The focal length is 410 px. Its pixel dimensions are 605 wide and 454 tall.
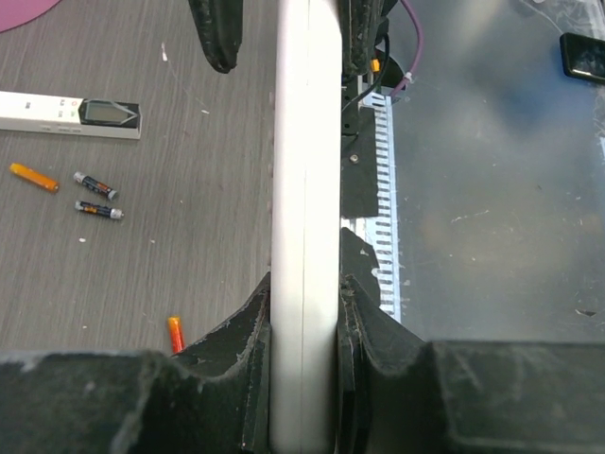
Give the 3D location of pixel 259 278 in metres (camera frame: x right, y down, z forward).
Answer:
(-0.043, 0.052, 0.414)

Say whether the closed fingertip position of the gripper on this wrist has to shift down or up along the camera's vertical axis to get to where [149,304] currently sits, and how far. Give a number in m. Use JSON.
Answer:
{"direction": "down", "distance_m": 0.053}

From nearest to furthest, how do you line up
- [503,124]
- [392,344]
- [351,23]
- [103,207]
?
[392,344]
[351,23]
[103,207]
[503,124]

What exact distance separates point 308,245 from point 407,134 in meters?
0.452

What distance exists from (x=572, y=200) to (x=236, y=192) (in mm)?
447

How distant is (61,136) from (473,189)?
0.467 meters

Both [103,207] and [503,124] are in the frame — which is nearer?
[103,207]

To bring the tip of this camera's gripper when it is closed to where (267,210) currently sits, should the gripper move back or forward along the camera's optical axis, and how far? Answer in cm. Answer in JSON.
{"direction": "forward", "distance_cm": 29.1}

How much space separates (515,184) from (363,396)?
532 mm

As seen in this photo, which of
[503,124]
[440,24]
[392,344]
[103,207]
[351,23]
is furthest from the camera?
[440,24]

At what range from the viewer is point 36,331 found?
35.6cm

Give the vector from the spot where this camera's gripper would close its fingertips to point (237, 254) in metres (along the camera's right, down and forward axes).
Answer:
(-0.068, 0.009, 0.267)

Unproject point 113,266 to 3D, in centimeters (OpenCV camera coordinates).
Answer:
(-17.6, 3.7, 38.7)

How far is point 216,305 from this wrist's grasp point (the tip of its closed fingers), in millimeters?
267

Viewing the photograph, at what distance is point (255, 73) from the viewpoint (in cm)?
49.5

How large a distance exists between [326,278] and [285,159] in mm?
31

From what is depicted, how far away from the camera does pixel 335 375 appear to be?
0.097 metres

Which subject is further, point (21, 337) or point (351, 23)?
point (21, 337)

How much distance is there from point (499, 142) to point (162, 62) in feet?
1.443

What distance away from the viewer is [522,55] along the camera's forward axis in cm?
61.1

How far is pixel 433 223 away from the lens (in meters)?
0.477

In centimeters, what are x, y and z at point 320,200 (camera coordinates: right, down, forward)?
(0.5, -0.7, 9.9)

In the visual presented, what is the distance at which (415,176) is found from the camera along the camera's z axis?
0.494m

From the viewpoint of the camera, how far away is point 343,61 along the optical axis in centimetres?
10.9

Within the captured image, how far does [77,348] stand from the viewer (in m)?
0.359

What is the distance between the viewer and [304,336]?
96 mm
